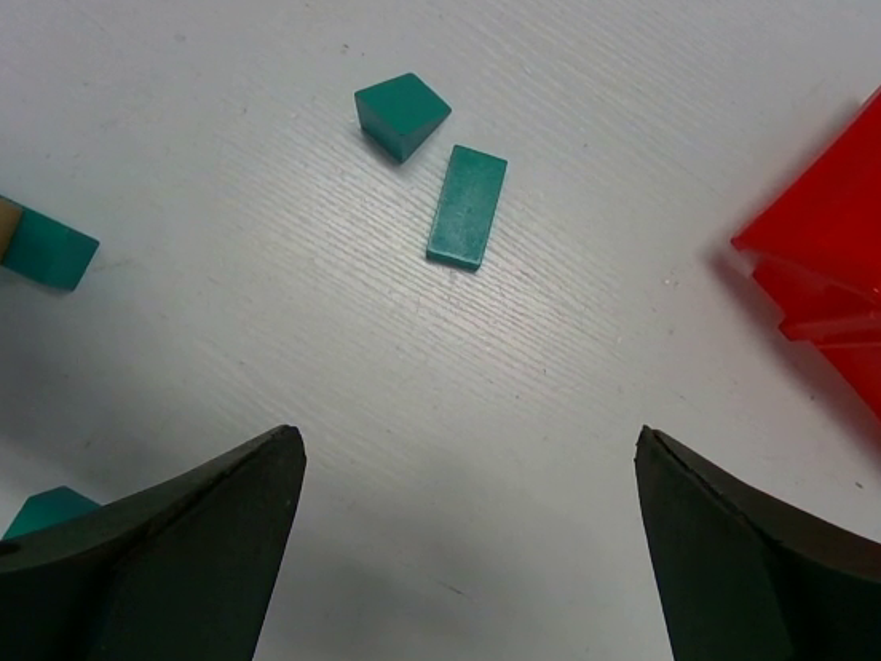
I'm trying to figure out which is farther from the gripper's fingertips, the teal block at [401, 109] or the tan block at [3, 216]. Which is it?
the tan block
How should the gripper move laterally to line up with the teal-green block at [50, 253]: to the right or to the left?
left
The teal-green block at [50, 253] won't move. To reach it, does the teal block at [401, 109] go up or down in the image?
down
